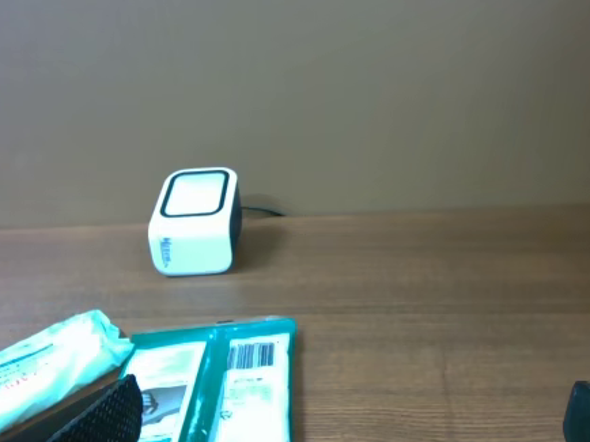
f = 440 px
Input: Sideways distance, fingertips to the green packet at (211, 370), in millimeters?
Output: 109 mm left
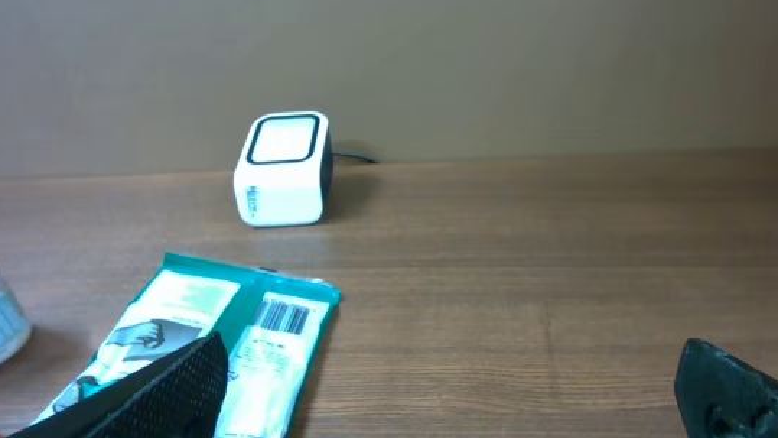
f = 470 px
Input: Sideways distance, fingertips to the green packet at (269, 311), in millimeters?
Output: 135 mm left
